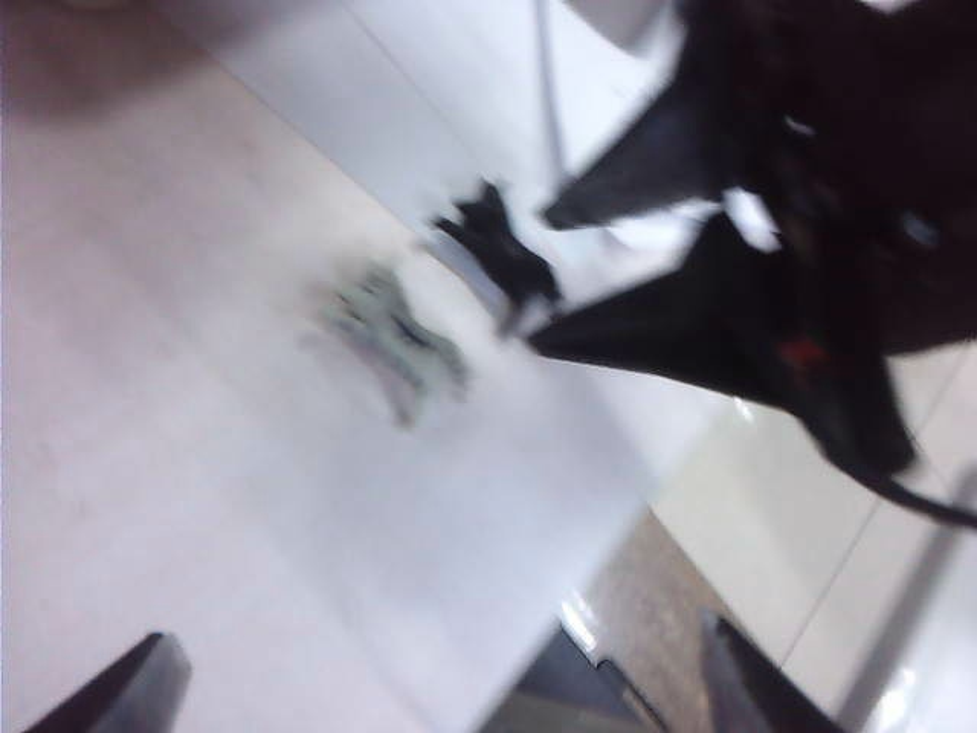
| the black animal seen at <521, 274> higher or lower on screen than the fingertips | higher |
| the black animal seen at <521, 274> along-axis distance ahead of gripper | 194 millimeters |
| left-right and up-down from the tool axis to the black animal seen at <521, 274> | 15 millimeters right, then 21 millimeters down |
